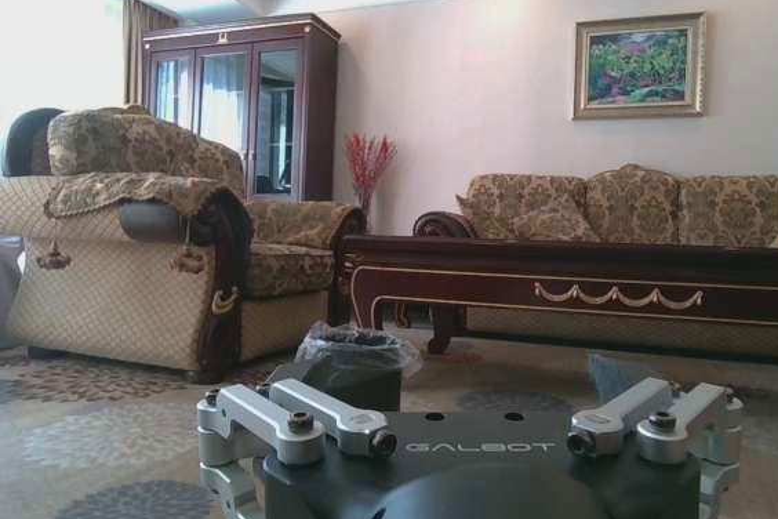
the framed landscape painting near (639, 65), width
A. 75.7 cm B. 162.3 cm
A
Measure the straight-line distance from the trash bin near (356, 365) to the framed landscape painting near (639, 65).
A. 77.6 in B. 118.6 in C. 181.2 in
B
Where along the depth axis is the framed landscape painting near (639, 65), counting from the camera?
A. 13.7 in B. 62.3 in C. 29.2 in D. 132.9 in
D
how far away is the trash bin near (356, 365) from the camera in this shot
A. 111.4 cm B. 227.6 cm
A
